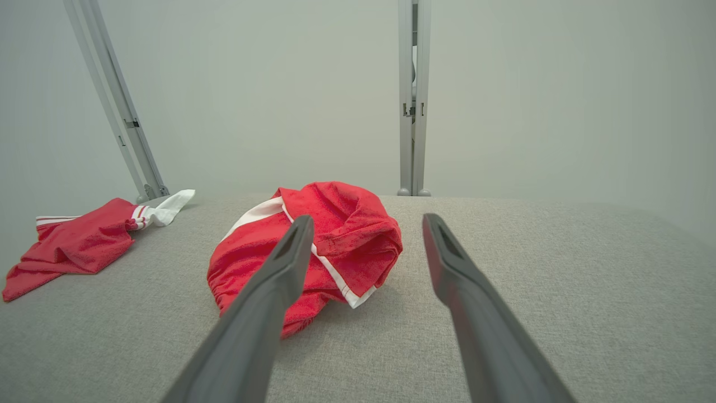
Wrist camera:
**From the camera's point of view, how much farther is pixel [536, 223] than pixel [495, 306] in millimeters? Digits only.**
343

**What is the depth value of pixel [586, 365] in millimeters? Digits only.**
216

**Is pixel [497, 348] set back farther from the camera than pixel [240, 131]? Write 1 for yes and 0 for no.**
0

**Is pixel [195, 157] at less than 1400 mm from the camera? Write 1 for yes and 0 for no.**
1

